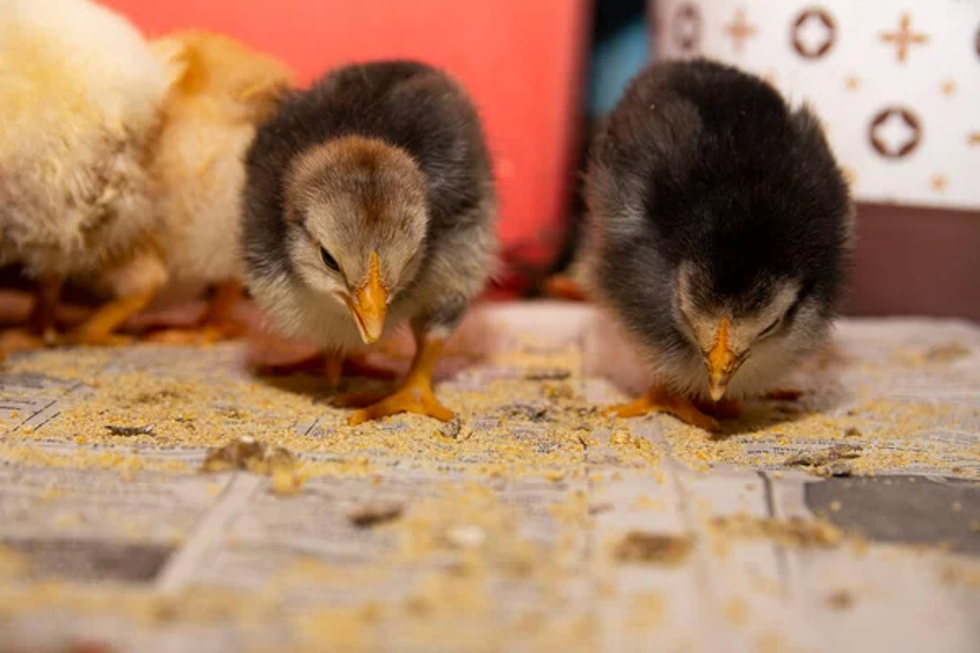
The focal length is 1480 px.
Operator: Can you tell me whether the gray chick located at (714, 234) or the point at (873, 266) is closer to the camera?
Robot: The gray chick located at (714, 234) is nearer the lens.
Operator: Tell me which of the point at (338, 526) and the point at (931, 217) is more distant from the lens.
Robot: The point at (931, 217) is the farther one.
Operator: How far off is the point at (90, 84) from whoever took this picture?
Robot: Roughly 0.327 metres from the viewpoint.
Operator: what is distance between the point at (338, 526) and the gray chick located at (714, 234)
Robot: 0.094 metres
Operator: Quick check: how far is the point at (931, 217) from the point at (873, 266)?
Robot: My estimate is 0.022 metres.
